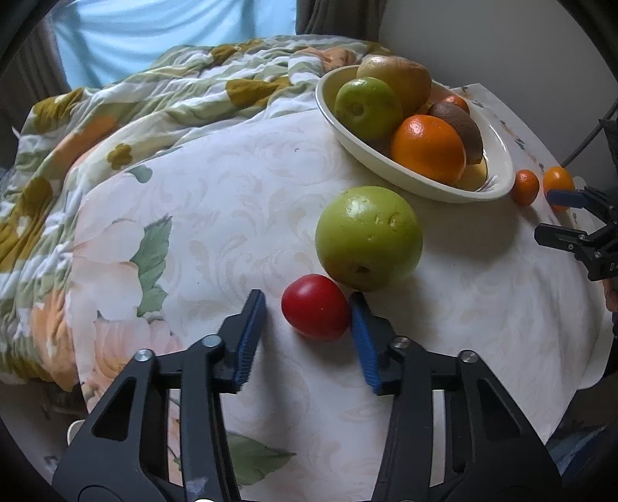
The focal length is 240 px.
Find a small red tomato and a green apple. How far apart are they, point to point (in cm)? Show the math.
Small red tomato: pixel (314, 304), depth ≈ 10.3 cm
Green apple: pixel (367, 232), depth ≈ 9.7 cm
Offset in the image plane ≈ 3.9 cm
Depth offset = 10.3 − 9.7 = 0.6 cm
Distance = √(offset in the image plane² + depth offset²) = √(3.9² + 0.6²) = 3.9 cm
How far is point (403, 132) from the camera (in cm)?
14.1
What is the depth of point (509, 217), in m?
0.166
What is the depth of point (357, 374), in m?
0.109
